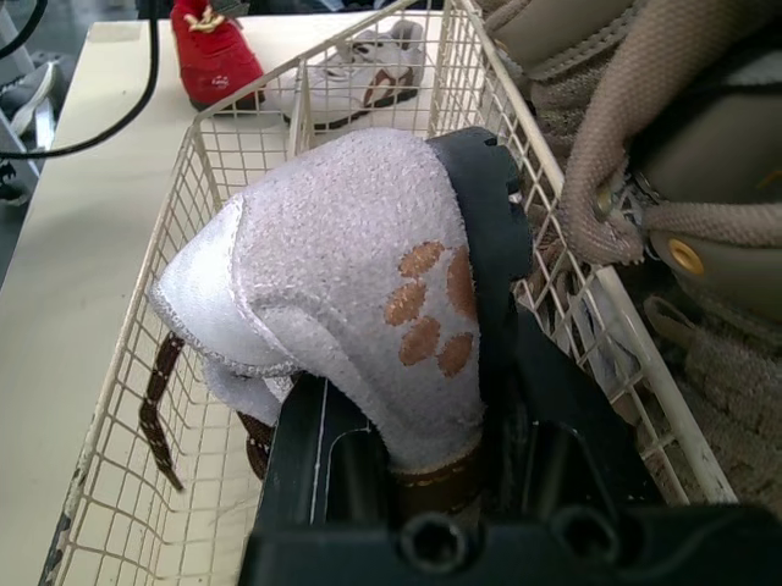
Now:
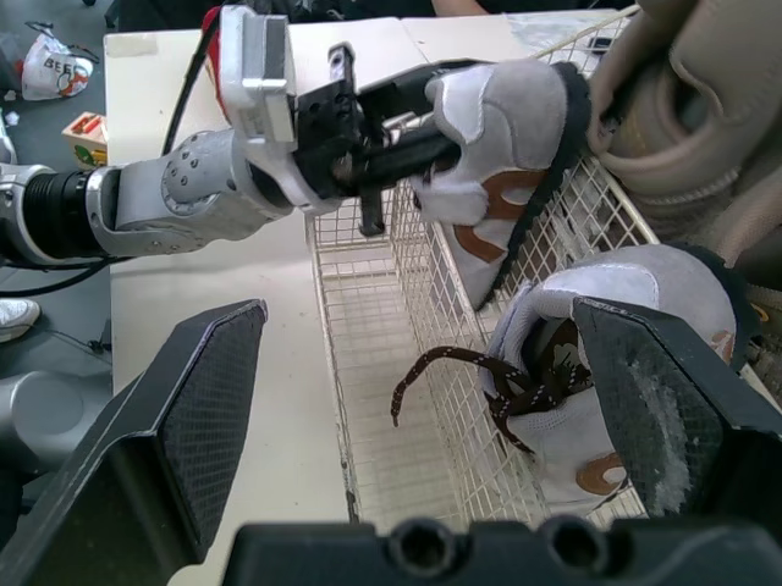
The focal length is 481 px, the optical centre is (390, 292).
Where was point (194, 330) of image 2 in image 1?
on the gripper
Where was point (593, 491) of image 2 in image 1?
hidden
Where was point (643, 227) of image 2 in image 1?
[536, 149]
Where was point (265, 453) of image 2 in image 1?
[116, 452]
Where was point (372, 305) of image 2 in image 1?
hidden
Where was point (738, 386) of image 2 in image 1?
on the gripper
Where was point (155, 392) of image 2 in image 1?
on the gripper
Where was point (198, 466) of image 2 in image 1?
on the gripper
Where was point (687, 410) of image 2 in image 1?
on the gripper
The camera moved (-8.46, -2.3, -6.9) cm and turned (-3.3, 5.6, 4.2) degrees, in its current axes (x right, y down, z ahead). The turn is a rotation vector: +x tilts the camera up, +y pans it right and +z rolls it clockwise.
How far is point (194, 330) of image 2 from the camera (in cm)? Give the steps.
Same point in image 1: it moves with the camera, so can't triangulate
Depth by eye ≈ 7.9 cm
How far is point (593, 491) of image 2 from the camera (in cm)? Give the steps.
Same point in image 1: hidden, so can't triangulate
Depth by eye ≈ 16.6 cm
